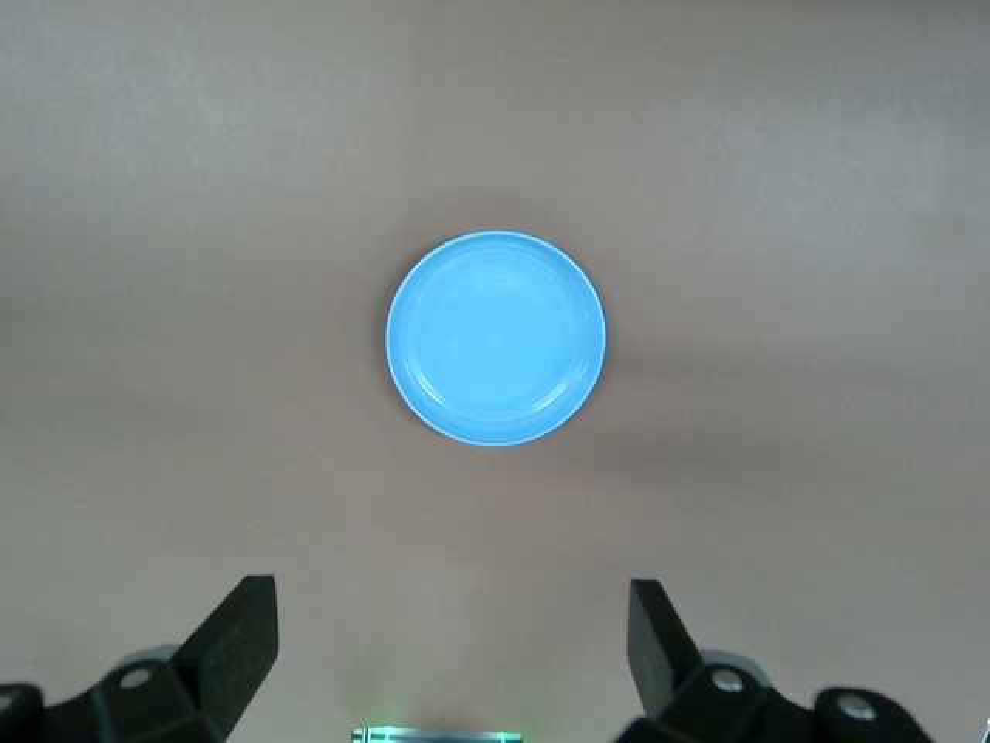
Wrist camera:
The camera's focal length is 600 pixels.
Question: How long is a straight line from the fingertips to the blue plate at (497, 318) in centimetres? Just the number.
Answer: 40.3

